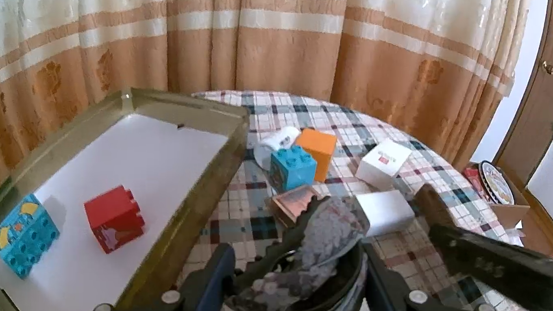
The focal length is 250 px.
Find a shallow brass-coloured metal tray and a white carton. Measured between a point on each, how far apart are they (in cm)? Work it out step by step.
Shallow brass-coloured metal tray: at (160, 267), depth ≈ 12.6 cm
White carton: at (379, 166), depth ≈ 25.5 cm
Difference across the image ≈ 18.4 cm
Depth difference = 25.5 − 12.6 = 12.9 cm
Total distance = √(difference across the image² + depth difference²) = √(18.4² + 12.9²) = 22.5 cm
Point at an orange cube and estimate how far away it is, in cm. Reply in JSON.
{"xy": [321, 144], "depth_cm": 25.0}
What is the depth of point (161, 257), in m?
0.126
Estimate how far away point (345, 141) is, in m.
0.331
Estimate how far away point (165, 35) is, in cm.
33.7
